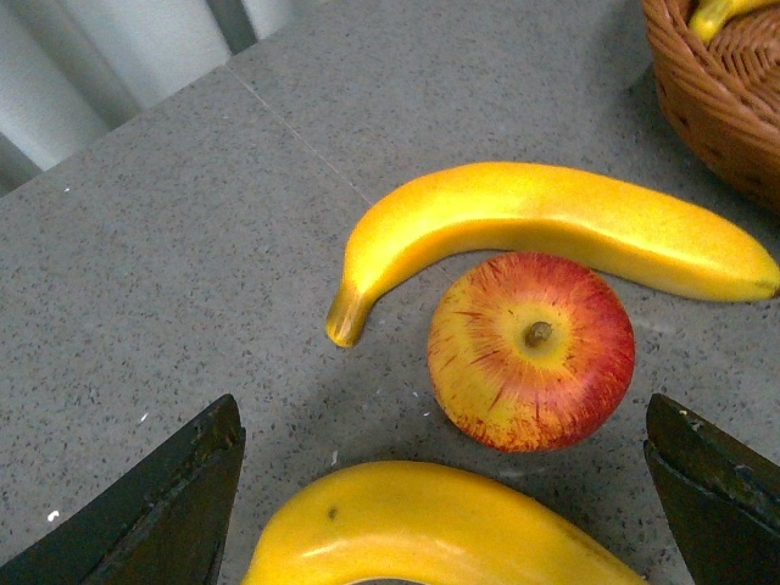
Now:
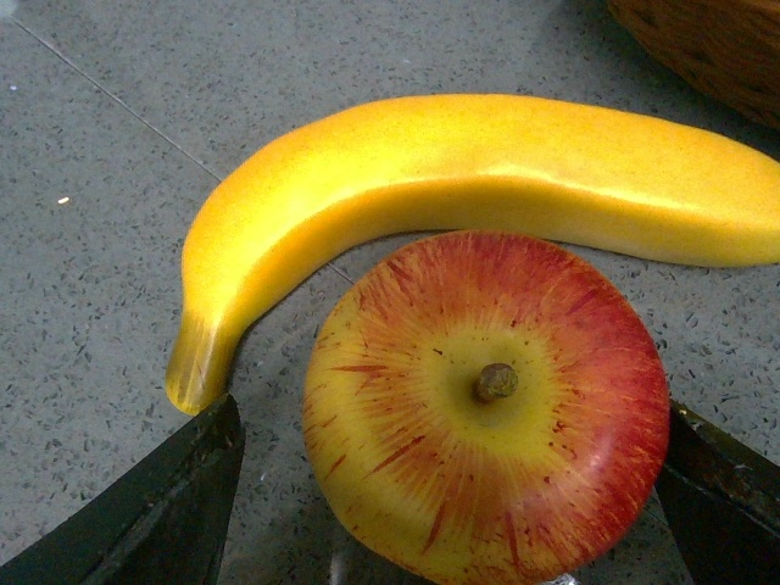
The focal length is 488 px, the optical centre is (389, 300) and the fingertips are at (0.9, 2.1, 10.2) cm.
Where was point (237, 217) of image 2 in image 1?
[386, 225]
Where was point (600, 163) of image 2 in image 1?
[624, 221]
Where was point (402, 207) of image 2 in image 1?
[491, 233]
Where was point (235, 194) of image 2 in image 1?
[386, 210]
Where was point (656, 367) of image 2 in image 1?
[628, 336]
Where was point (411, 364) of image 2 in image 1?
[496, 315]
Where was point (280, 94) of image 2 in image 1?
[410, 142]
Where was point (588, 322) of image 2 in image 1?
[593, 307]
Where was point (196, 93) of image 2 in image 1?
[351, 134]
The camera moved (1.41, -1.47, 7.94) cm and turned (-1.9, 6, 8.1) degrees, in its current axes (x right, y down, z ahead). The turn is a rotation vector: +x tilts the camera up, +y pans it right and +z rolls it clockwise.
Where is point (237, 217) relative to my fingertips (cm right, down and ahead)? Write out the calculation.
In image 1: (386, 225)
Lens distortion: small
With the camera's turn undone = (386, 225) rotated by (1.9, -6, -8.1) degrees = (323, 213)
Shift in x = 323 − 237 = 86 px
Pixels from centre = 323 − 389 = -66 px
Depth = (focal length × move right − pixels from centre × move ahead) / shift = (488 × 1.41 − (-66) × 7.94) / 86 = (688.08 − (-524.04)) / 86 = 1212.12 / 86 = 14.1 cm
Right of the camera = (x − centre x) × depth / focal length = (237 − 389) × 14.1 / 488 = -4.4 cm
Down from the camera = (y − centre y) × depth / focal length = (217 − 300) × 14.1 / 488 = -2.4 cm
From the fingertips = (right, down, depth) − fingertips = (-4.4, -2.4, 14.1) − (0.9, 2.1, 10.2) = (-5.3, -4.5, 3.9) cm
Between the fingers? no
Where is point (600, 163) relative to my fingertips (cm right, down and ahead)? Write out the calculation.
In image 1: (624, 221)
Lens distortion: small
With the camera's turn undone = (624, 221) rotated by (1.9, -6, -8.1) degrees = (552, 180)
Shift in x = 552 − 600 = -48 px
Pixels from centre = 552 − 389 = 163 px
Depth = (focal length × move right − pixels from centre × move ahead) / shift = (488 × 1.41 − 163 × 7.94) / (-48) = (688.08 − 1294.22) / (-48) = -606.14 / (-48) = 12.6 cm
Right of the camera = (x − centre x) × depth / focal length = (600 − 389) × 12.6 / 488 = 5.4 cm
Down from the camera = (y − centre y) × depth / focal length = (163 − 300) × 12.6 / 488 = -3.5 cm
From the fingertips = (right, down, depth) − fingertips = (5.4, -3.5, 12.6) − (0.9, 2.1, 10.2) = (4.5, -5.6, 2.4) cm
Between the fingers? no
